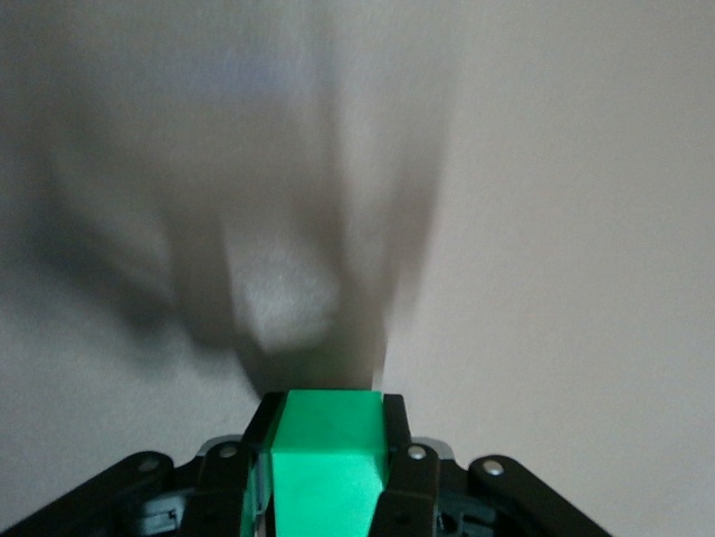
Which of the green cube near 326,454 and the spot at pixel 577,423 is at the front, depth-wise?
The green cube near 326,454.
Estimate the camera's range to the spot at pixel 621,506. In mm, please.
242 mm.
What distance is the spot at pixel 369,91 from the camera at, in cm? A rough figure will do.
12 cm.
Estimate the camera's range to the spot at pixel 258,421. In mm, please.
138 mm.
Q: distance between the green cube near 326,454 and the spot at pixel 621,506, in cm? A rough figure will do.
21 cm.
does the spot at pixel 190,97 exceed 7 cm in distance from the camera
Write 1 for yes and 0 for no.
1
